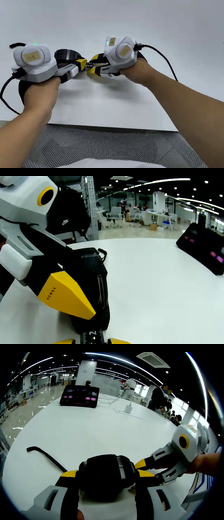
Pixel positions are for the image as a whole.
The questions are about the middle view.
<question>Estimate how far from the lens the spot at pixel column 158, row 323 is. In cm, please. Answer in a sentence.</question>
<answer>In camera coordinates, the spot at pixel column 158, row 323 has a depth of 14.0 cm.</answer>
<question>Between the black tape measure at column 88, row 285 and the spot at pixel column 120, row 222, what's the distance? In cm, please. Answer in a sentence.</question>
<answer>The actual distance between the black tape measure at column 88, row 285 and the spot at pixel column 120, row 222 is close to 505.3 cm.</answer>
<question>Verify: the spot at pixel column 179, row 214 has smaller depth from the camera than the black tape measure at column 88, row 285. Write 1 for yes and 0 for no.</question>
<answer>0</answer>
